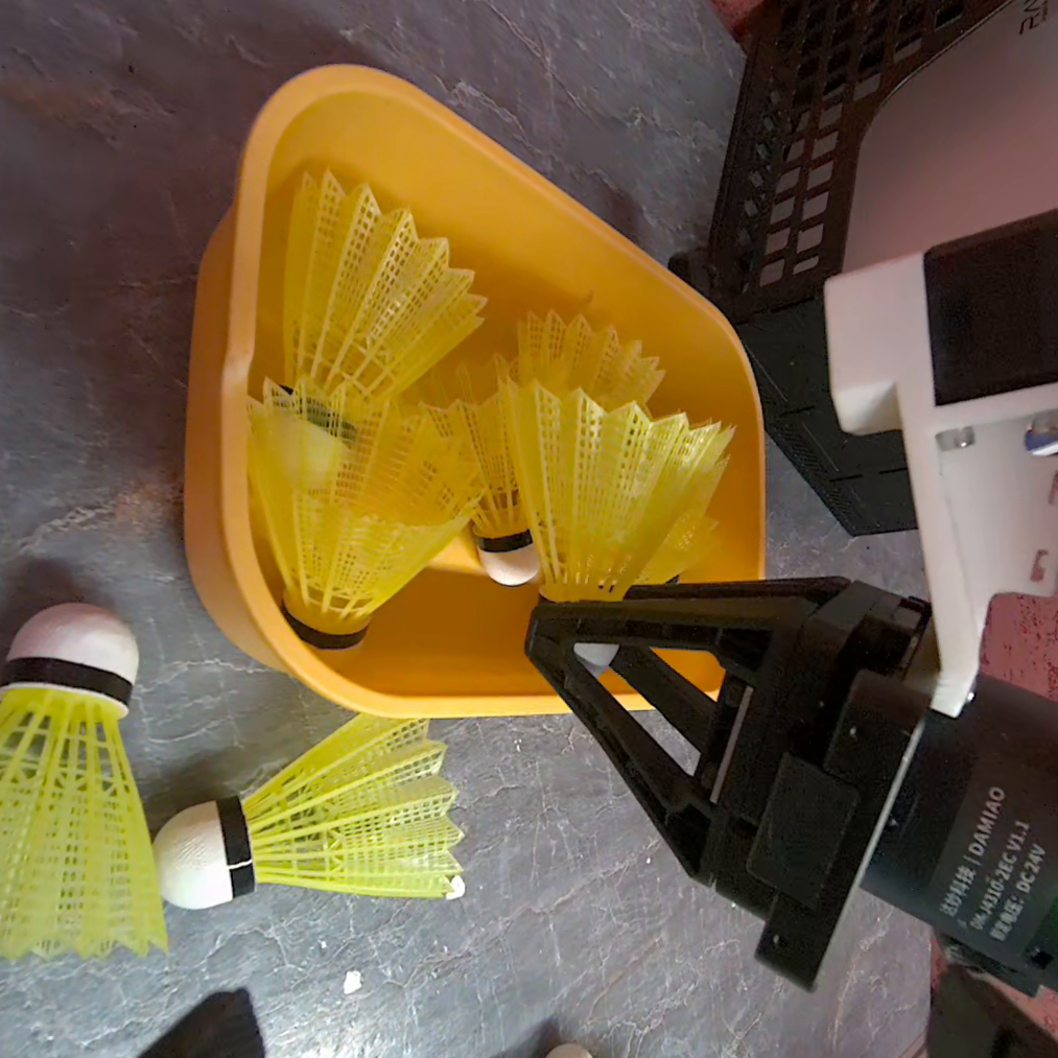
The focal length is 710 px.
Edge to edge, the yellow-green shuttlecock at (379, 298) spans 5.7 centimeters.
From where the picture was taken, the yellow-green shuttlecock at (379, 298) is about 20.3 centimeters away.
